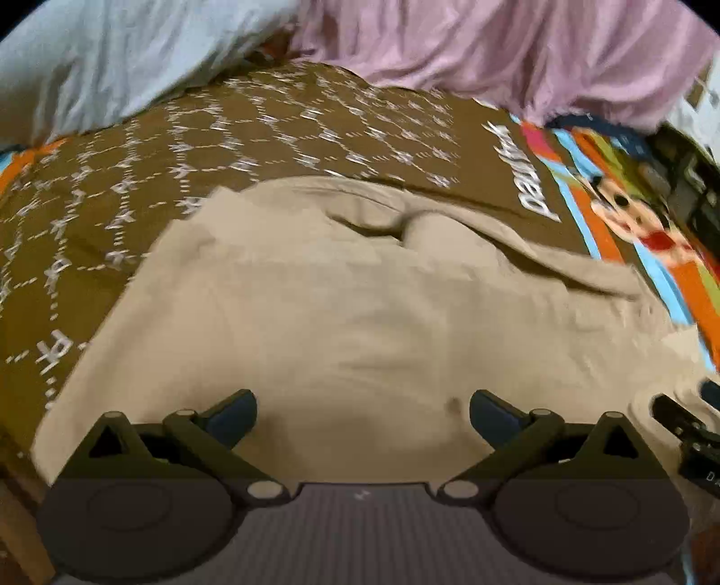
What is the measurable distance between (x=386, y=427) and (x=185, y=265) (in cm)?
16.4

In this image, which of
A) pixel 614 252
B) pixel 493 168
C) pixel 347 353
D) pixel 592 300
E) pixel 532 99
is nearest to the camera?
pixel 347 353

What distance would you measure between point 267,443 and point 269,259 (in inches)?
5.09

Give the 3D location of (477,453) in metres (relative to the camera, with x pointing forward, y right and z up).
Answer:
(0.149, 0.057, -0.070)

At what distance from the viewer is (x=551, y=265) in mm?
231

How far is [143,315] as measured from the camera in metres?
0.169

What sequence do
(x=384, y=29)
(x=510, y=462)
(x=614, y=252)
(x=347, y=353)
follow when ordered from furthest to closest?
(x=384, y=29), (x=614, y=252), (x=347, y=353), (x=510, y=462)

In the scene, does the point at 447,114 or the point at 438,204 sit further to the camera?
the point at 447,114

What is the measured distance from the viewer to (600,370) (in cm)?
19.9

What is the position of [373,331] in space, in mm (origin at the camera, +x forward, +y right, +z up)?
(192, 6, -11)

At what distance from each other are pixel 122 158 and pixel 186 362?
13.81 inches

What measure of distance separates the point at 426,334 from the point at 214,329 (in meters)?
0.123

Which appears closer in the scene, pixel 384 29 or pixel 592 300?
pixel 592 300

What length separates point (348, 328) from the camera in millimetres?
193

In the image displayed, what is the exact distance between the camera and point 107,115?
1.204ft

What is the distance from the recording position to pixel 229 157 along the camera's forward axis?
1.122 feet

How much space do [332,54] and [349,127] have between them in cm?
70.8

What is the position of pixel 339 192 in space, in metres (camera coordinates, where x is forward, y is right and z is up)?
(0.278, -0.021, 0.105)

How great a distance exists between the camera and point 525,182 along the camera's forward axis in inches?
19.05

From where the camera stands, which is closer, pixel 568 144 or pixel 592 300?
pixel 592 300

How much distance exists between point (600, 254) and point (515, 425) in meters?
0.433

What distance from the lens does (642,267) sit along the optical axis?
0.410 meters

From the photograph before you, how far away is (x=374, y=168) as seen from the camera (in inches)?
15.09
